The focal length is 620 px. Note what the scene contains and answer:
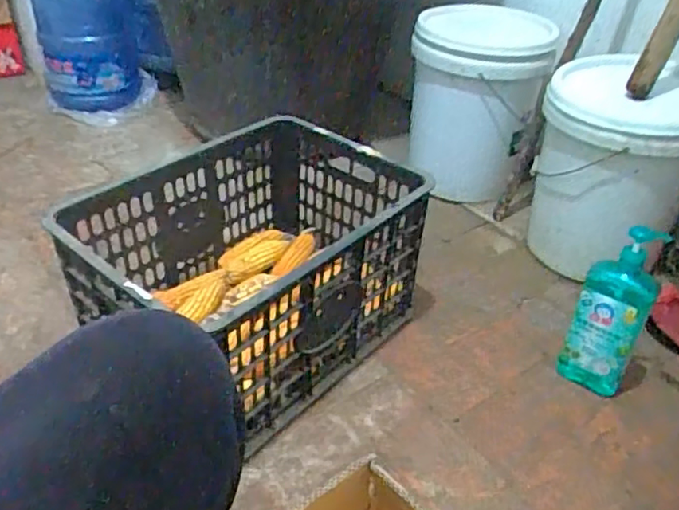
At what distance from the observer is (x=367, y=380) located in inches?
40.24

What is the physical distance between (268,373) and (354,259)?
20.2cm

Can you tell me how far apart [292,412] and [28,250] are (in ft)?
2.195

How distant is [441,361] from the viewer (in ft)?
3.532

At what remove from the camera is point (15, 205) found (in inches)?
54.28

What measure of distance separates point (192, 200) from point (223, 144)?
0.114m

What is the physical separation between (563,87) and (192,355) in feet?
4.005

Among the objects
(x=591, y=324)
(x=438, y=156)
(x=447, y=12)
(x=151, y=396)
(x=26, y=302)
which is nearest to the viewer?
(x=151, y=396)

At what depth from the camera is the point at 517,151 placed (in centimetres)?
152.8

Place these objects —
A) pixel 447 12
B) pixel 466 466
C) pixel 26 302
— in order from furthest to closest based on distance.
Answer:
pixel 447 12
pixel 26 302
pixel 466 466

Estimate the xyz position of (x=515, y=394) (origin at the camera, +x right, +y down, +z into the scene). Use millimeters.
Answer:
(293, 234, 1031)

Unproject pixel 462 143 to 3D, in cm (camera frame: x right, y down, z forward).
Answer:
(31.0, -28.2, 155.7)

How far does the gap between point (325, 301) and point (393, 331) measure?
0.263 metres

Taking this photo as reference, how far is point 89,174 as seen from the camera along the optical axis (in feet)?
4.956

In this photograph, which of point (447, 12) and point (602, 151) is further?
point (447, 12)

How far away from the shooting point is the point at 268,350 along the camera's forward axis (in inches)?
32.53

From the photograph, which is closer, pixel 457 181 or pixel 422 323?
pixel 422 323

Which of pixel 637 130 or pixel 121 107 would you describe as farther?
pixel 121 107

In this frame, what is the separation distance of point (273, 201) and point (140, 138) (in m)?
0.632

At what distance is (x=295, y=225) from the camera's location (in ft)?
4.191

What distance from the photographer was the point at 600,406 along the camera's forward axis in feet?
3.375

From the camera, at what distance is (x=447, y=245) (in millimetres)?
1443

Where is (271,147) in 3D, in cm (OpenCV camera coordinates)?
(-12.8, -20.4, 116.5)
